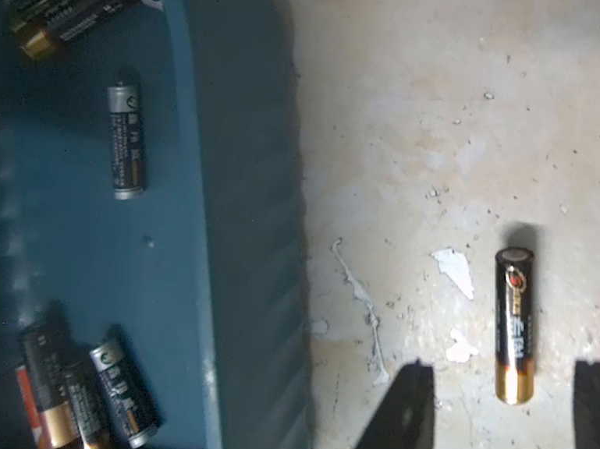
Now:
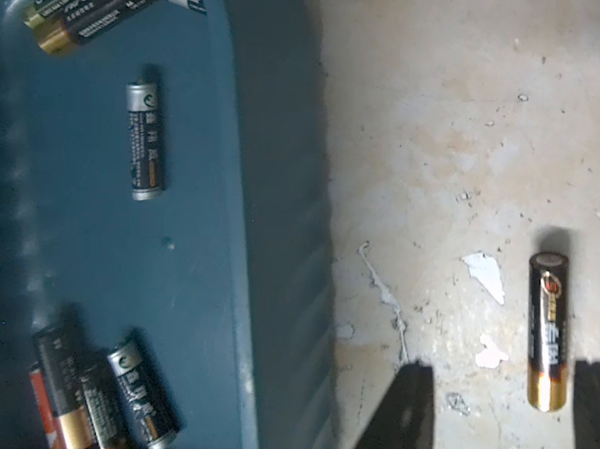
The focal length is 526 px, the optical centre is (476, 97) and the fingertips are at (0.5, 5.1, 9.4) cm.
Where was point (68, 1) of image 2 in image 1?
[49, 5]
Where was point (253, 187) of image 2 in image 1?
[215, 184]
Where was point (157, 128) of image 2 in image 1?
[139, 129]
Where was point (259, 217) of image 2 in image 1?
[222, 212]
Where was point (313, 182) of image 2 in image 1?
[284, 180]
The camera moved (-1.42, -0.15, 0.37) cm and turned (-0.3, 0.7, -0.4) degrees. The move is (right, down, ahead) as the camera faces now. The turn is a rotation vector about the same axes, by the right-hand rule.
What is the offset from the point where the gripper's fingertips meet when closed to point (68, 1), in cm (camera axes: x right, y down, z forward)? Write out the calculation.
In image 1: (49, 5)
Lens distortion: small
With the camera's turn undone = (49, 5) rotated by (0.3, -0.7, 0.4) degrees = (38, -2)
Shift in x = 38 - 68 = -30 px
Pixels from centre = 38 - 476 = -438 px
Depth = (focal length * move right - pixels from centre * move ahead) / shift = (526 * (-1.42) - (-438) * 0.37) / (-30) = (-746.92 - (-162.06)) / (-30) = -584.86 / (-30) = 19.5 cm
Right of the camera ≈ -15.2 cm
Down from the camera ≈ -3.3 cm
From the fingertips = (right, down, depth) - fingertips = (-15.2, -3.3, 19.5) - (0.5, 5.1, 9.4) = (-15.7, -8.4, 10.1) cm
Would the fingertips close on that exact spot? no
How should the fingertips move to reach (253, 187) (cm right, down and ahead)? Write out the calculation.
In image 1: (215, 184)
Lens distortion: small
With the camera's turn undone = (215, 184) rotated by (0.3, -0.7, 0.4) degrees = (207, 180)
Shift in x = 207 - 253 = -46 px
Pixels from centre = 207 - 476 = -269 px
Depth = (focal length * move right - pixels from centre * move ahead) / shift = (526 * (-1.42) - (-269) * 0.37) / (-46) = (-746.92 - (-99.53)) / (-46) = -647.39 / (-46) = 14.1 cm
Right of the camera = (x - centre x) * depth / focal length = (253 - 476) * 14.1 / 526 = -6.0 cm
Down from the camera = (y - centre y) * depth / focal length = (187 - 97) * 14.1 / 526 = 2.4 cm
From the fingertips = (right, down, depth) - fingertips = (-6.0, 2.4, 14.1) - (0.5, 5.1, 9.4) = (-6.5, -2.7, 4.7) cm
Would the fingertips close on that exact spot? no
